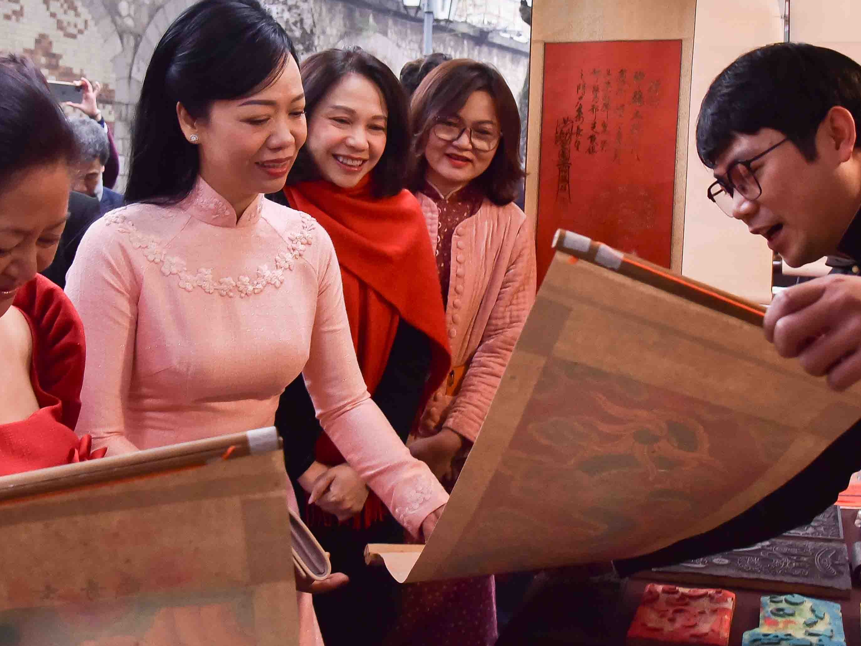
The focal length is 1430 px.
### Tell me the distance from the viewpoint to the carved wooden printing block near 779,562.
approximately 2.12 m

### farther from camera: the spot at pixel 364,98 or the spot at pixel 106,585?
the spot at pixel 364,98

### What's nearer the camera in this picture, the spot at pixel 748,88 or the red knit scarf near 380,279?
the spot at pixel 748,88

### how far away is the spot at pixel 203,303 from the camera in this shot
approximately 2.20 m

